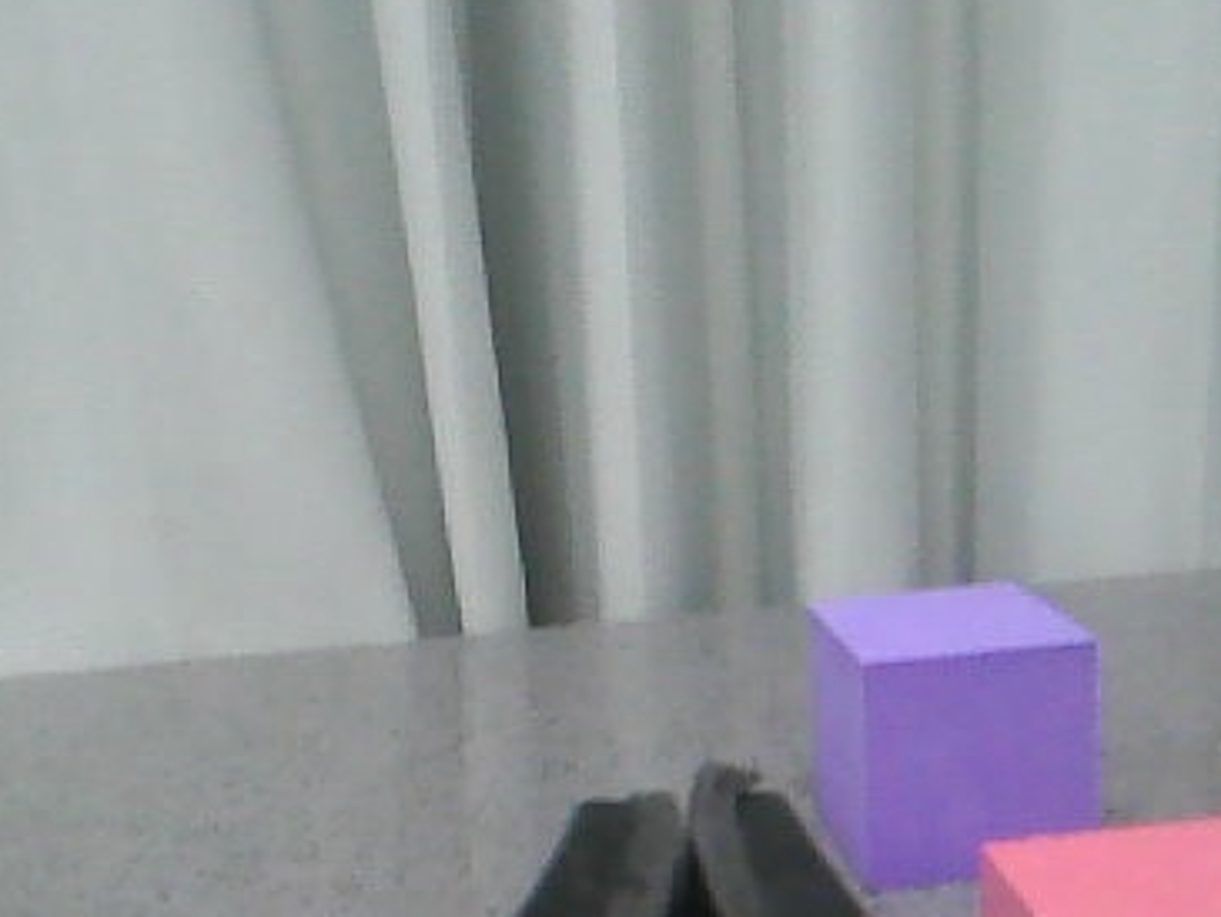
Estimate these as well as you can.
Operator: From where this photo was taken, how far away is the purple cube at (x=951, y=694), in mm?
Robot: 406 millimetres
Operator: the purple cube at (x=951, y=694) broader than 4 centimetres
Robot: Yes
